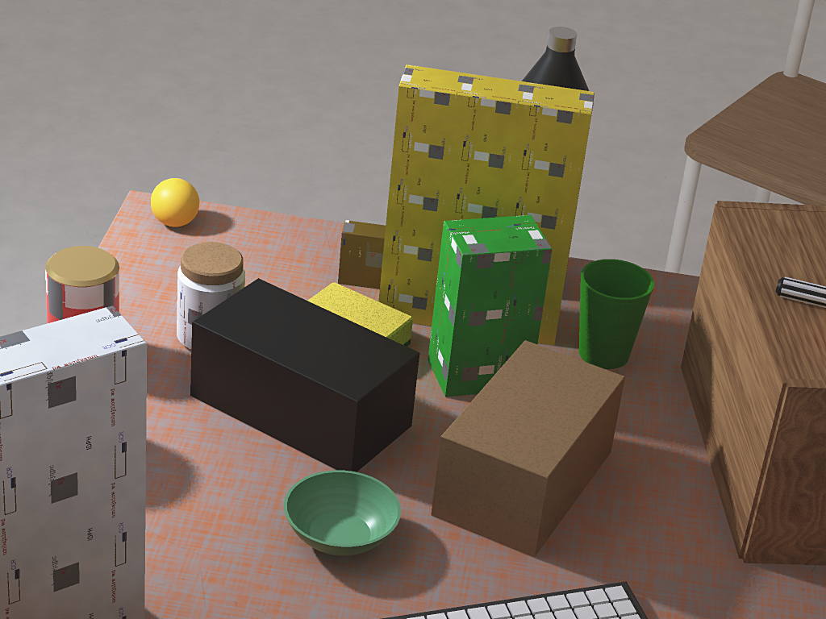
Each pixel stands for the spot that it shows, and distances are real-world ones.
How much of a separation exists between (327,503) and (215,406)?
190 millimetres

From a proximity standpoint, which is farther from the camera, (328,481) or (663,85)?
(663,85)

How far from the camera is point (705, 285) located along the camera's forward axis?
189.6cm

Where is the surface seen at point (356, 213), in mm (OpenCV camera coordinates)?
(-118, -201, 3825)

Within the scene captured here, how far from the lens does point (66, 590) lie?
1.509 m

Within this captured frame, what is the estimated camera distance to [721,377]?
1.819 m

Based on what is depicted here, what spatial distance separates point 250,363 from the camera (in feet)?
5.874

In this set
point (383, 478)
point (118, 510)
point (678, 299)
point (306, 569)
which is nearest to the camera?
point (118, 510)

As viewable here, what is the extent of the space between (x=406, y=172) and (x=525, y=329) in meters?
0.207

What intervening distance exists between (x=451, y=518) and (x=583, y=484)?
5.70 inches

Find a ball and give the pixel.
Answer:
(175, 202)

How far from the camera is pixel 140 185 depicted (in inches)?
151.28

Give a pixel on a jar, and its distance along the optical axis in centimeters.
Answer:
(206, 283), 187.5 centimeters

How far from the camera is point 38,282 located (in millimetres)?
3508

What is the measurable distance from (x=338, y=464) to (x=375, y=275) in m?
0.332

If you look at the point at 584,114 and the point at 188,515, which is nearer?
the point at 188,515

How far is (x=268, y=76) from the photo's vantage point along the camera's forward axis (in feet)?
14.142

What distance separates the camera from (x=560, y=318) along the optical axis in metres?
2.045

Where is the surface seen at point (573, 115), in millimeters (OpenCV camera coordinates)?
(162, -196, 1843)
